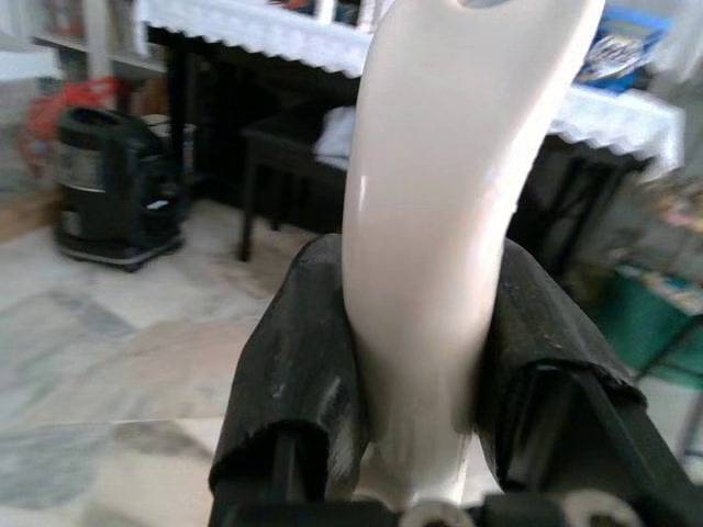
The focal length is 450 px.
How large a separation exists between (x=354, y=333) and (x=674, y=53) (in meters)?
1.48

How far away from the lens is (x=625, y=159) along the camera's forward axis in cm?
106.4

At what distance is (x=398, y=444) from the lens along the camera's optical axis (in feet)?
0.23

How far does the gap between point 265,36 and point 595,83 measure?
82.3 cm

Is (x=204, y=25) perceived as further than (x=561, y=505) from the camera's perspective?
Yes

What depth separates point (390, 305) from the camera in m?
0.06

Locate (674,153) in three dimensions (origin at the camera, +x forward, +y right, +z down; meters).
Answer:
(1.013, 0.733, -0.235)

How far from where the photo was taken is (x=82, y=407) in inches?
35.31

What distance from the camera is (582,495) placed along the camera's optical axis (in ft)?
0.23

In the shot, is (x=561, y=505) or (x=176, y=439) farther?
(x=176, y=439)

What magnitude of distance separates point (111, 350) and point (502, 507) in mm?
1126

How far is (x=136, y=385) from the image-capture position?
0.96 m

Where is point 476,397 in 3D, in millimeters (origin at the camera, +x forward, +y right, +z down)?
(67, 19, 21)

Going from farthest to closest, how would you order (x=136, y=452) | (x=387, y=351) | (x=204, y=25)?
(x=204, y=25), (x=136, y=452), (x=387, y=351)

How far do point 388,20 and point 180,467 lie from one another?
37.71 inches

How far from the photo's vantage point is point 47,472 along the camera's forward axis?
0.82 meters

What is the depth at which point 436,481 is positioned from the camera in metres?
0.07

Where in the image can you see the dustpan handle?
[439, 198]
